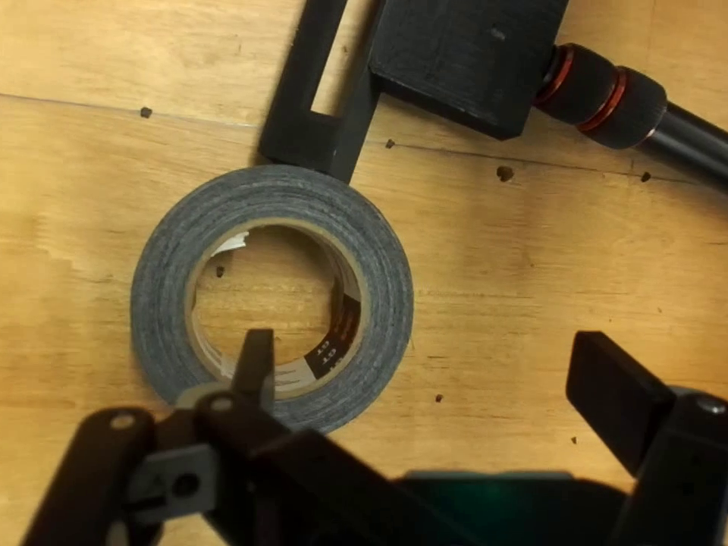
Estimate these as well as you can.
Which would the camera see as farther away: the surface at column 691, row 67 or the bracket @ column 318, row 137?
the surface at column 691, row 67
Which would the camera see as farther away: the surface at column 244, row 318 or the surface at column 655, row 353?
the surface at column 655, row 353
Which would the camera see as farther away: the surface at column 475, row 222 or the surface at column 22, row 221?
the surface at column 475, row 222
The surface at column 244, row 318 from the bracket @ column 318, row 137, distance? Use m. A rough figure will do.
around 0.10 metres
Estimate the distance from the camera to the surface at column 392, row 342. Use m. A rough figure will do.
around 0.26 metres
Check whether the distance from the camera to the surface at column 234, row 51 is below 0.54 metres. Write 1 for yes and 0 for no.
1
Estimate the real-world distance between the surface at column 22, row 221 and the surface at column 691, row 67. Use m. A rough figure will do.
around 0.38 metres
